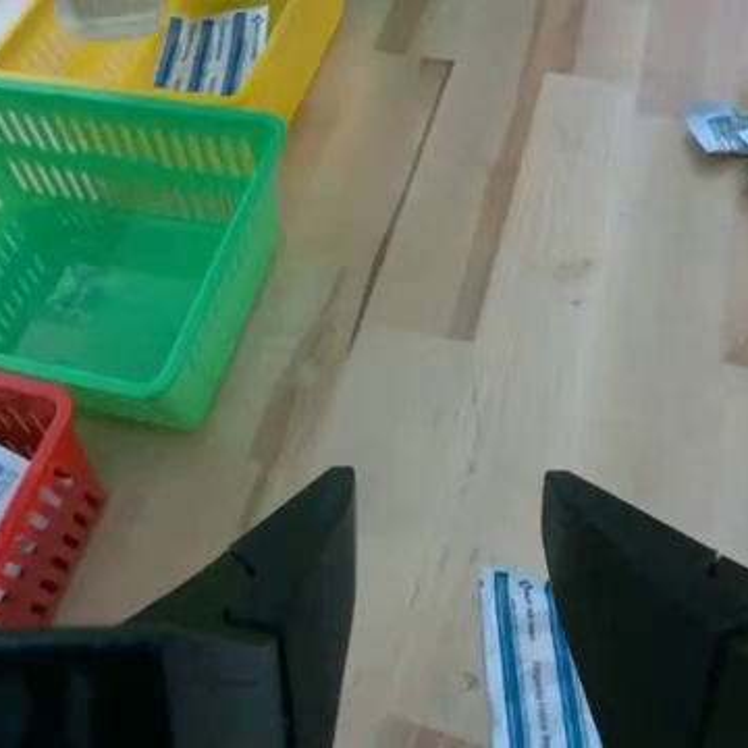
Is the green bin at pixel (38, 235) at a distance of less than 11 cm from the tips of the gripper fingers? True or false?
False.

For a straight-on approach to the blue-striped white packet at pixel (537, 695), what lateral and vertical repositioning does the gripper need first? No need to be exact.
Right: 3 cm, down: 9 cm.

What translation, sideways and vertical only, points the jaws at the yellow bin at pixel (46, 55)? No need to be exact.
Left: 16 cm, up: 9 cm.

Would a 50 cm advance of the TCP along its approach vector fall short of the yellow bin at pixel (46, 55)? True or false?
False.

How much farther forward along the gripper's axis is the blue-striped white packet at pixel (537, 695) than the fingertips? No need to be exact.
About 5 cm.

